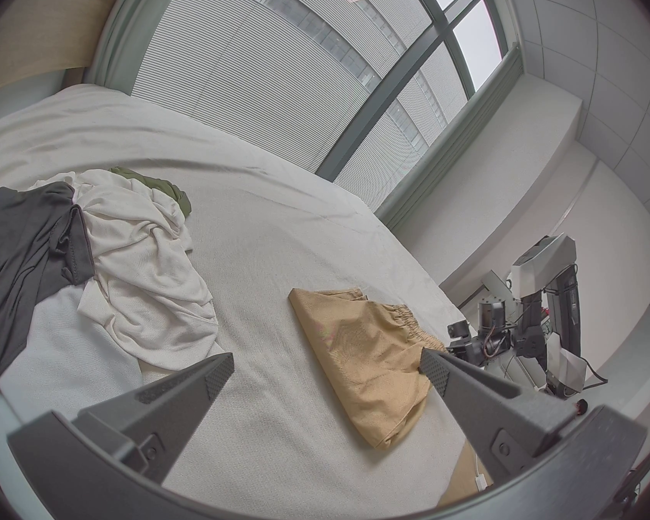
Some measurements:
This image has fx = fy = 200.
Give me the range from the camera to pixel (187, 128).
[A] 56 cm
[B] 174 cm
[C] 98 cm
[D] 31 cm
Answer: A
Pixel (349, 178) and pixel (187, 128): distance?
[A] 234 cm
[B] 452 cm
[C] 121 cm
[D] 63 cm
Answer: C
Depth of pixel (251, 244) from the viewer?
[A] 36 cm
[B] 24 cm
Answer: A
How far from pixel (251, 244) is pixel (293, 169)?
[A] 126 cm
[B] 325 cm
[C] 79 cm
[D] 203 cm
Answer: C
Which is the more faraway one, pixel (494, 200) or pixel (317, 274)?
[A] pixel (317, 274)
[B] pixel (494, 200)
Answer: B
